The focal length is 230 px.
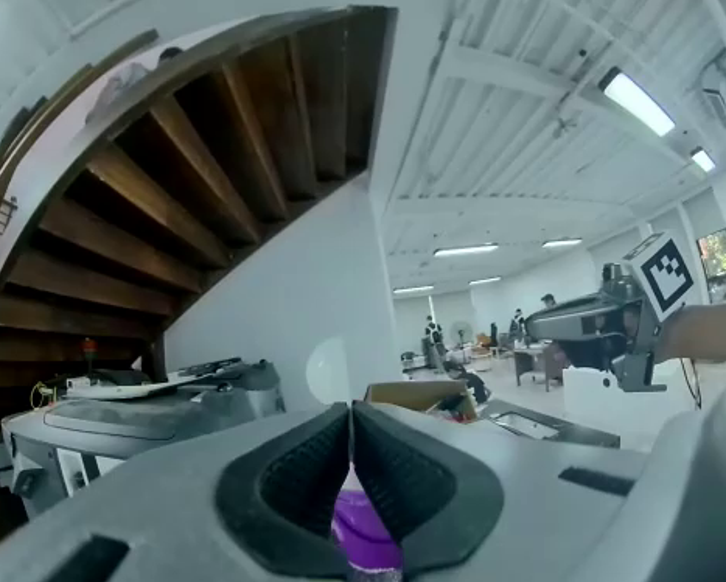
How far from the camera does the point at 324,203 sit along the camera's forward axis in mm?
1740

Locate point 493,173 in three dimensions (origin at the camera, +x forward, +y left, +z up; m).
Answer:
(2.236, -1.427, 1.256)

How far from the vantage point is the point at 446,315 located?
5.293 m

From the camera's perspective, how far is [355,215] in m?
1.772

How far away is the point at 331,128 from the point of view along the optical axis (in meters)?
1.239

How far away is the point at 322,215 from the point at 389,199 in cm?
76.2

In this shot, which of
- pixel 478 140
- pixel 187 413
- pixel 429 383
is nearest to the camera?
pixel 187 413

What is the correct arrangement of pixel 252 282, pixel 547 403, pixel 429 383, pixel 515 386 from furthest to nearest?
pixel 515 386, pixel 547 403, pixel 252 282, pixel 429 383

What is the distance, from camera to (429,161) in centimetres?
198.9

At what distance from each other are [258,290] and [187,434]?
1.315 m

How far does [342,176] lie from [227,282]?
120.2 centimetres

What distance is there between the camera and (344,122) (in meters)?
1.211

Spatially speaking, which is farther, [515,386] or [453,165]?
[515,386]

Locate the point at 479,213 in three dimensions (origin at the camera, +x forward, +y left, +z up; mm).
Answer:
(2919, -1567, 1018)

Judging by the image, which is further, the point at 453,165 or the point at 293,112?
the point at 453,165

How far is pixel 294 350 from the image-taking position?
1531mm

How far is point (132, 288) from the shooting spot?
101.5cm

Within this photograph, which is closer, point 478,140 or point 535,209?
point 478,140

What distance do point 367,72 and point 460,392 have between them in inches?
73.53

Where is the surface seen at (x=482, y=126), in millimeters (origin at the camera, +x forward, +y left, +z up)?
(1589, -997, 1325)

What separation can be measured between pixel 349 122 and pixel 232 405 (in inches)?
67.35

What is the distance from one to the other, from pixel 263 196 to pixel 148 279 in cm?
85.3

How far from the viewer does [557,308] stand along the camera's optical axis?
0.840ft
